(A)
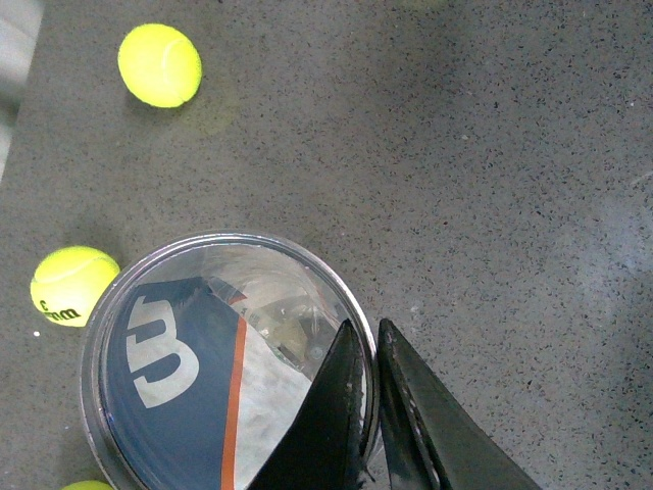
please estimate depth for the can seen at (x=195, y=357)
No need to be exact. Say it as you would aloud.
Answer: thirteen centimetres
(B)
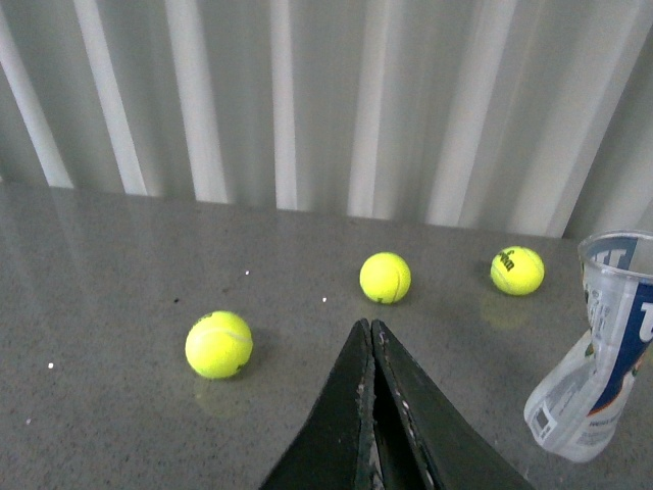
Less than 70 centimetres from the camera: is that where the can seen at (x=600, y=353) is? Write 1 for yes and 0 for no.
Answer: 1
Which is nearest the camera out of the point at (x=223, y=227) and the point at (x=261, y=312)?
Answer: the point at (x=261, y=312)
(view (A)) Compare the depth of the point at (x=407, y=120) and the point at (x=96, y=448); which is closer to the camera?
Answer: the point at (x=96, y=448)
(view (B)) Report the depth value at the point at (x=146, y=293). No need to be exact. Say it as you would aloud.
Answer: fifty-three centimetres
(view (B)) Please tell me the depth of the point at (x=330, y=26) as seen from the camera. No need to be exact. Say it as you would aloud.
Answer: fifty-nine centimetres
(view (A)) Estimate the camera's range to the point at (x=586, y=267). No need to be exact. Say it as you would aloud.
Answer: twenty-eight centimetres
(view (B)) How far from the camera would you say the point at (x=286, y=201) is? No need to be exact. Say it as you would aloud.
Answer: seventy-five centimetres
